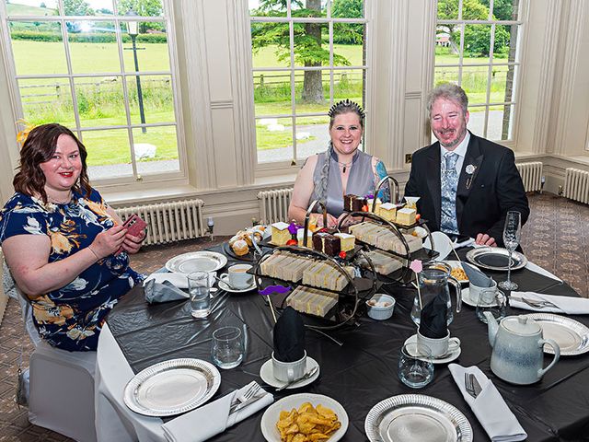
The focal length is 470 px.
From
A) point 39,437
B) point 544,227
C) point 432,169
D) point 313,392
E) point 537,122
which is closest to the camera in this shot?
point 313,392

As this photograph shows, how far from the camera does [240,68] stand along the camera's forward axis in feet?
14.9

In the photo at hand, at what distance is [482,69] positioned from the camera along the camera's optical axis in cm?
578

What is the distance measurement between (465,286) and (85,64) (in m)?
4.00

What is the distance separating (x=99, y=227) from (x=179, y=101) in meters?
2.82

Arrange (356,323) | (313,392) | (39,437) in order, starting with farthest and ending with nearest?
(39,437) > (356,323) > (313,392)

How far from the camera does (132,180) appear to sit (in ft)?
15.5

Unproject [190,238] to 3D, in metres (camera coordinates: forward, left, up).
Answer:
(4.77, 1.05, -0.17)

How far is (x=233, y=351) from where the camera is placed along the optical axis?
1.50m

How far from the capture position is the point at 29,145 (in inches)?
78.8

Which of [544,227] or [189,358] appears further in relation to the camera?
[544,227]

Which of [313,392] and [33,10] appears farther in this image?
[33,10]

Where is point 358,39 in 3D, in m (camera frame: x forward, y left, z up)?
(5.12, -0.69, 1.97)

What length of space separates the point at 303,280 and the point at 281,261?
129 millimetres

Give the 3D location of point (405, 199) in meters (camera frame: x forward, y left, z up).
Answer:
(2.20, -0.52, 0.10)

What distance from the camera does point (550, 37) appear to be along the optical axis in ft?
18.5

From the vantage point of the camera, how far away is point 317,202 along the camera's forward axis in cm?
177

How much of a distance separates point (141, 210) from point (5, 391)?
209 centimetres

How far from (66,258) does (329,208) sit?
153 centimetres

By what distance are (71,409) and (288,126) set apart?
3621 millimetres

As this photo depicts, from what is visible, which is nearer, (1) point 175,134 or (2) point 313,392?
(2) point 313,392

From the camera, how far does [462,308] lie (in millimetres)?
1787

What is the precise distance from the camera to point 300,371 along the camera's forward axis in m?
1.40
